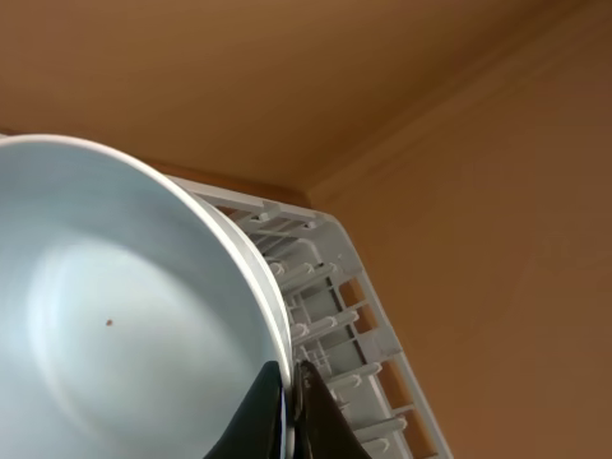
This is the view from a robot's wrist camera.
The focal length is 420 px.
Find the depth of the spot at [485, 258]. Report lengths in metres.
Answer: 0.558
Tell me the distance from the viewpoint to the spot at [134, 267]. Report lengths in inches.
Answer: 5.4
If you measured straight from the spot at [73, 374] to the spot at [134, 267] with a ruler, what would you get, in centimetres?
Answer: 4.4
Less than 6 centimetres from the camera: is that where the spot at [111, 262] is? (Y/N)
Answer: N.
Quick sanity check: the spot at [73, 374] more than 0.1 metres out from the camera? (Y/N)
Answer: Y.
